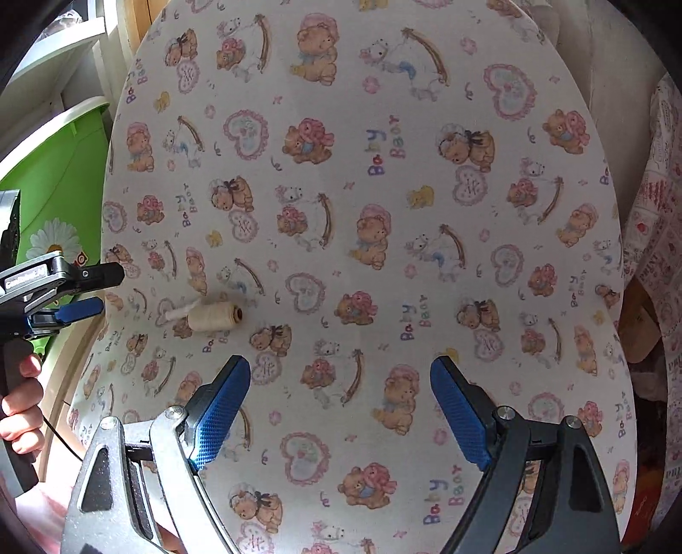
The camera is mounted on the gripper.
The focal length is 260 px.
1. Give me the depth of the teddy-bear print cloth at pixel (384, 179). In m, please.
0.156
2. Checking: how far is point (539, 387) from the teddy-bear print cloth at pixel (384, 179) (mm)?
183
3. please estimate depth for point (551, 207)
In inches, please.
5.4
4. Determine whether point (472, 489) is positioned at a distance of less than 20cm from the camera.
Yes.
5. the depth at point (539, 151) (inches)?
4.5
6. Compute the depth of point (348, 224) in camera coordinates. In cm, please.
17.8
